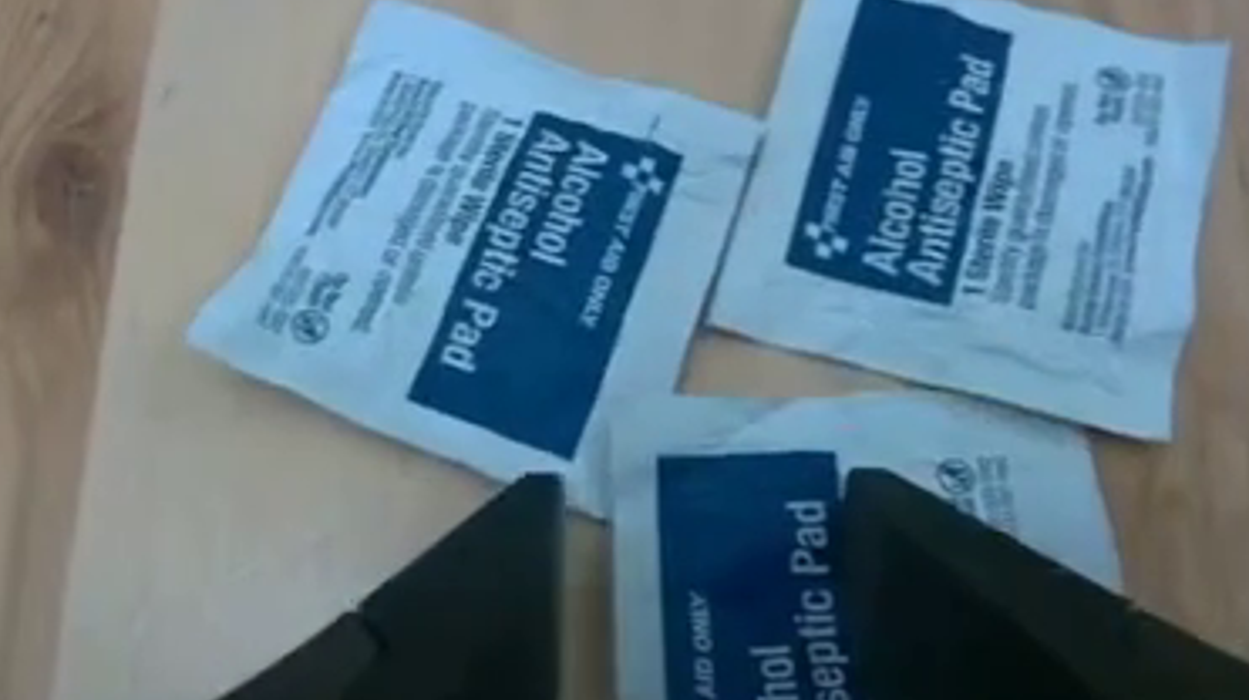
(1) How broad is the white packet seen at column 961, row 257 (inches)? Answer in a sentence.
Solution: A grasp on the white packet seen at column 961, row 257 requires a jaw opening of about 1.6 in.
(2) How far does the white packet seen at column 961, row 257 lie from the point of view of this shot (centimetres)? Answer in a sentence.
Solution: The white packet seen at column 961, row 257 appears at a camera distance of 10.1 cm.
